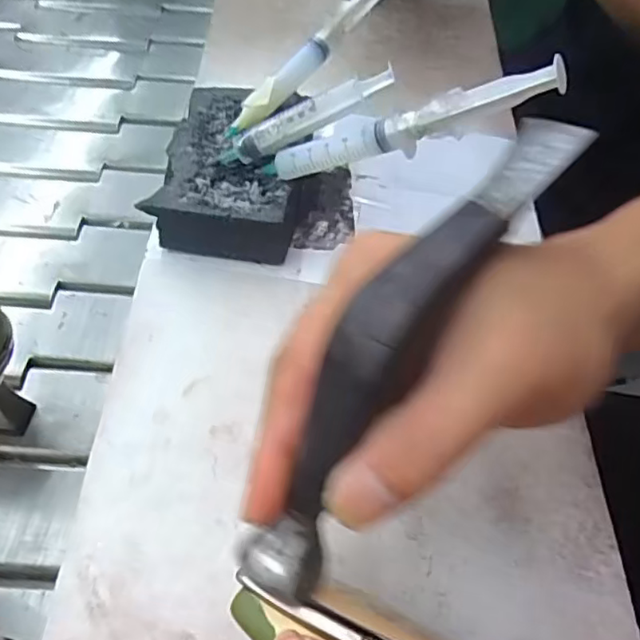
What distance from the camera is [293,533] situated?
180 mm

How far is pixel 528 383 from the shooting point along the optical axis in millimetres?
166

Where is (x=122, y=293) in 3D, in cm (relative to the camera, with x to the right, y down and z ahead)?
(-13.5, -1.6, 41.6)

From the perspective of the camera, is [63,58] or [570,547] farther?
[63,58]

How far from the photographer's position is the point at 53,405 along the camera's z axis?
35.7 centimetres

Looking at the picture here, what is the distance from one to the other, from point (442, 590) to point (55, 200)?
389mm

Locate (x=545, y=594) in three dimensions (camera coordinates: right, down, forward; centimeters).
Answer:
(10.0, 12.2, 25.3)

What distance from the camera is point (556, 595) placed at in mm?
253

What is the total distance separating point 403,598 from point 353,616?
85mm

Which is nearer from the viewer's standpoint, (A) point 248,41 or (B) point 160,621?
(B) point 160,621

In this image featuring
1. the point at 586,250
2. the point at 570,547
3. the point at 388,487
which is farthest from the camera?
the point at 570,547

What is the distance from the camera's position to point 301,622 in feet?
0.59

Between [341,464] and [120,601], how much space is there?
13.9 cm

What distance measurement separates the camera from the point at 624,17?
0.50m

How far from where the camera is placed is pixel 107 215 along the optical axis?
1.508 feet

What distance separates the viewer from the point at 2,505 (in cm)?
31.7

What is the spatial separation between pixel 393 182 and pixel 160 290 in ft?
0.57

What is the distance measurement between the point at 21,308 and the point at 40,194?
11.1cm

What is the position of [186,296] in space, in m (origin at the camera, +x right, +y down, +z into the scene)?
(-0.076, -0.012, 0.347)

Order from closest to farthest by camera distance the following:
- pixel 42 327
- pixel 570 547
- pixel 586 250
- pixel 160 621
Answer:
pixel 586 250 → pixel 160 621 → pixel 570 547 → pixel 42 327

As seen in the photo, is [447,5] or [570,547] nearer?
[570,547]

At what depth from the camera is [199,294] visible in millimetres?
349

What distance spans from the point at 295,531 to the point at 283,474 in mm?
20
